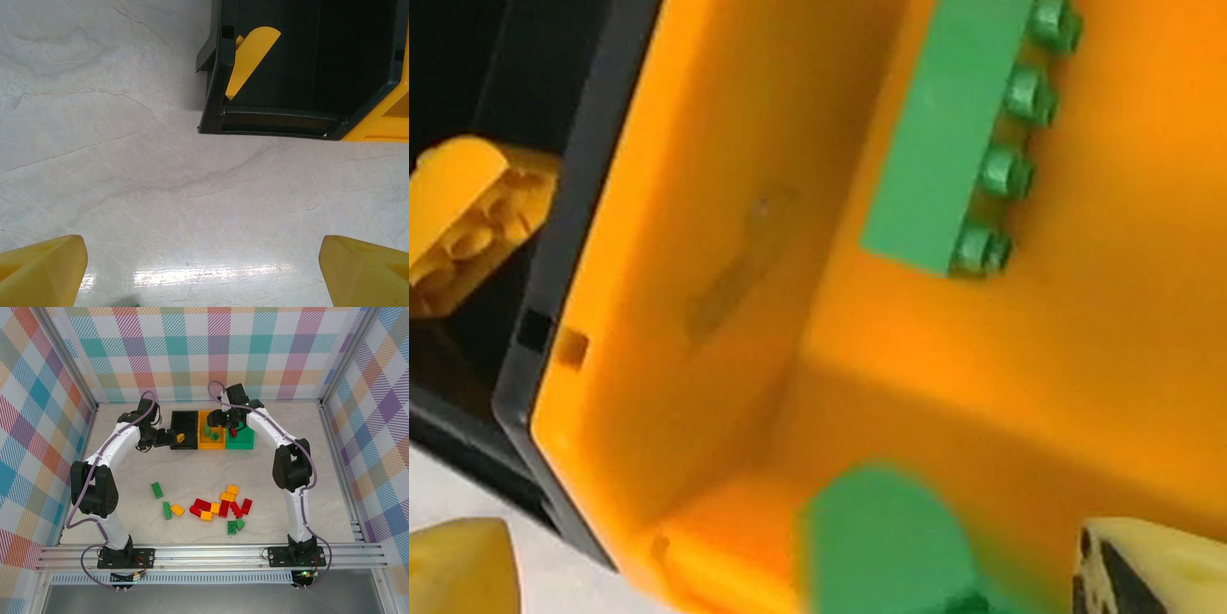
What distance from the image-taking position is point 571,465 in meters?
0.176

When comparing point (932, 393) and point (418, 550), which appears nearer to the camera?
point (418, 550)

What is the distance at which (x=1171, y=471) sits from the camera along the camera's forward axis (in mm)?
201

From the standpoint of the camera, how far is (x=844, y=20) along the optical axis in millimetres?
198

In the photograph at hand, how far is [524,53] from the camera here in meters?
0.272

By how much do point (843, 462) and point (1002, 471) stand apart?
37 millimetres

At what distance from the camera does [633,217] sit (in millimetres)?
165

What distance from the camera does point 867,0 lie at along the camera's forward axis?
0.202 meters

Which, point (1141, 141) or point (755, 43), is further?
point (1141, 141)

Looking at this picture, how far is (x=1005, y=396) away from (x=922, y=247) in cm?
4.5

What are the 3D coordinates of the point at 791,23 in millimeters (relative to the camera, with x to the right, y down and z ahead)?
(-5, -54, 182)

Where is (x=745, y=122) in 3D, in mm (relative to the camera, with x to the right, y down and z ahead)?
(-14, -35, 181)

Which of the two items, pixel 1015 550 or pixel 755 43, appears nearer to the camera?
pixel 755 43

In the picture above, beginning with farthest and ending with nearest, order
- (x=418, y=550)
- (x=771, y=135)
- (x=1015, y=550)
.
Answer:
(x=1015, y=550), (x=771, y=135), (x=418, y=550)

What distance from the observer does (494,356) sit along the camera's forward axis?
0.883ft

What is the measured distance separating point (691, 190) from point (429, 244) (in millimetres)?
103

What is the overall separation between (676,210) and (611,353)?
28 millimetres

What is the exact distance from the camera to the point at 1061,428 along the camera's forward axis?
0.210 meters

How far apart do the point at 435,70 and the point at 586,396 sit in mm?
139

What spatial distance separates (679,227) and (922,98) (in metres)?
0.055

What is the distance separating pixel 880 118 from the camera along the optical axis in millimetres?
223

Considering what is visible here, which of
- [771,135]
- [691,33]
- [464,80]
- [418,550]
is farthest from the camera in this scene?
[464,80]

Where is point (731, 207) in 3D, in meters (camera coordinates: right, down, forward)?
(-0.017, -0.019, 0.187)
